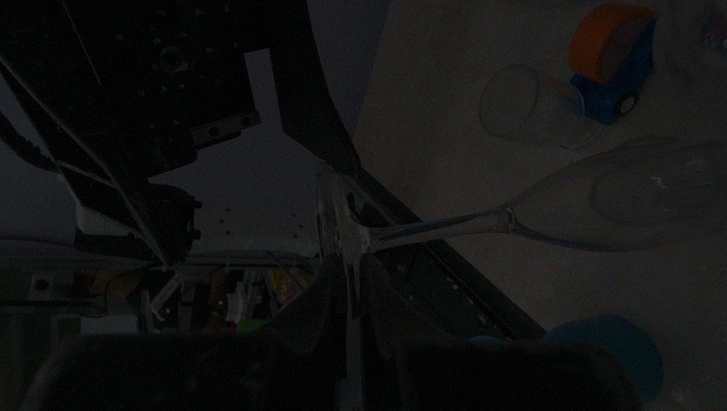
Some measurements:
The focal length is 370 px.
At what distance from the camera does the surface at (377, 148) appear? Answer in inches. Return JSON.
{"result_in": 29.9}
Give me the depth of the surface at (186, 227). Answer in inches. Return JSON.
{"result_in": 19.6}
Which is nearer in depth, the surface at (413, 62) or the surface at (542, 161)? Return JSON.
{"result": "surface at (542, 161)"}
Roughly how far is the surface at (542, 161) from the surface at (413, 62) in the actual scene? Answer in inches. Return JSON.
{"result_in": 13.3}
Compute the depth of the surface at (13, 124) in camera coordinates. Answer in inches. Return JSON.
{"result_in": 24.9}
